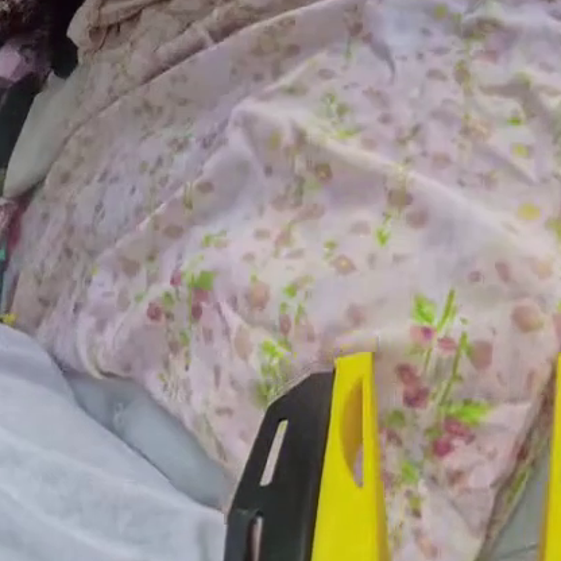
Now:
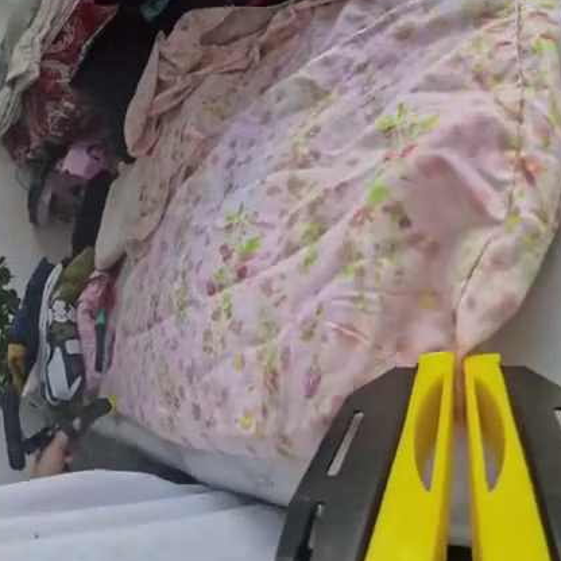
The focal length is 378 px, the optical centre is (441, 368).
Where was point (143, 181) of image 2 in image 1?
[74, 101]
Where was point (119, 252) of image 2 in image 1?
[32, 180]
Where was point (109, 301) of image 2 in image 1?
[13, 235]
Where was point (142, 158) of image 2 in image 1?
[78, 72]
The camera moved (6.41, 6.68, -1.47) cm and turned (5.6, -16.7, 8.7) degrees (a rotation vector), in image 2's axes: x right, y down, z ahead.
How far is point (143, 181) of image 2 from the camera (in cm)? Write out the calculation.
Match in image 1: (74, 101)
Lens distortion: too large to triangulate
Estimated depth ≈ 60.9 cm
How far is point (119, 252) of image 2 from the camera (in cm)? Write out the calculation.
Match in image 1: (32, 180)
Lens distortion: too large to triangulate
Estimated depth ≈ 67.9 cm
